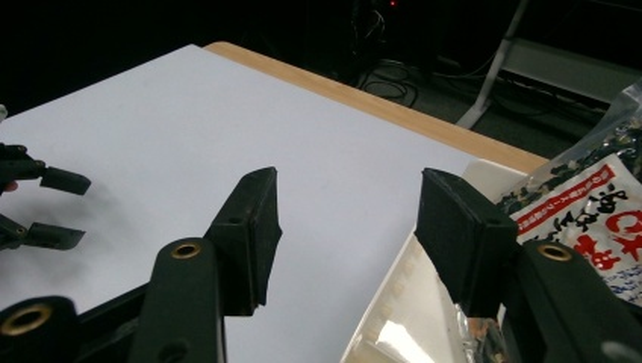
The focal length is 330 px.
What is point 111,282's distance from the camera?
31.2cm

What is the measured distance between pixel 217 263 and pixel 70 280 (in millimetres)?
338

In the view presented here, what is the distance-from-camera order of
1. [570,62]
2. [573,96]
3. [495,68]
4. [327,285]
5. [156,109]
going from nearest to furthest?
[327,285], [156,109], [570,62], [495,68], [573,96]

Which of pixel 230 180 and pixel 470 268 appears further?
pixel 230 180

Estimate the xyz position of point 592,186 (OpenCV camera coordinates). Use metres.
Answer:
(0.183, 0.004, 0.220)

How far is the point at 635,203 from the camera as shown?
0.636ft

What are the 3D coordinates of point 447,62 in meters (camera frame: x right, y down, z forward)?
(0.743, -0.693, 1.918)

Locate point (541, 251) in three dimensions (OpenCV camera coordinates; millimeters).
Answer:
(45, 15, 67)

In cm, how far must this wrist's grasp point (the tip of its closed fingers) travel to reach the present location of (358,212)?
26.5

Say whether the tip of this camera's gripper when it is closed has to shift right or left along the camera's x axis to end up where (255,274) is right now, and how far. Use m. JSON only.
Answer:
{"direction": "left", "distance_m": 0.024}

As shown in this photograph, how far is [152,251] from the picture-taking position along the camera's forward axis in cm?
33.6

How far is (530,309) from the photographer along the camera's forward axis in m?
0.063

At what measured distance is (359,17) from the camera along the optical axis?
1665mm

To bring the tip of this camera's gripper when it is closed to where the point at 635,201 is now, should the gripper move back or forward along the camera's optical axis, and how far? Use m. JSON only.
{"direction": "forward", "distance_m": 0.082}

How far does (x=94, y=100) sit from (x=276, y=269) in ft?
1.404

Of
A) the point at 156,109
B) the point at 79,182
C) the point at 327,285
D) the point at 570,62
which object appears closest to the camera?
the point at 327,285

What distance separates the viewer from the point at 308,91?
1.795 ft

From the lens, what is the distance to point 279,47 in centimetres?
161.8

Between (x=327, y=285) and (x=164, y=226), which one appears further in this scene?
(x=164, y=226)

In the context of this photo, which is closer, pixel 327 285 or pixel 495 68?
pixel 327 285

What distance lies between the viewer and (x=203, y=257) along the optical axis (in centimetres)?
6.7

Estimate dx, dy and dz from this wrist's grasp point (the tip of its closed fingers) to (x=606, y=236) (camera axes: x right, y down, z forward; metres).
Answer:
(0.167, 0.028, 0.088)

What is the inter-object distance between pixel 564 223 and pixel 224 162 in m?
0.359

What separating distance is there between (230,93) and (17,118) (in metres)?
0.310

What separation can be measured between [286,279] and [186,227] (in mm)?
127

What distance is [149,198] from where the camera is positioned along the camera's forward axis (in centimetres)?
38.4

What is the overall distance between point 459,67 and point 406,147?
5.495ft
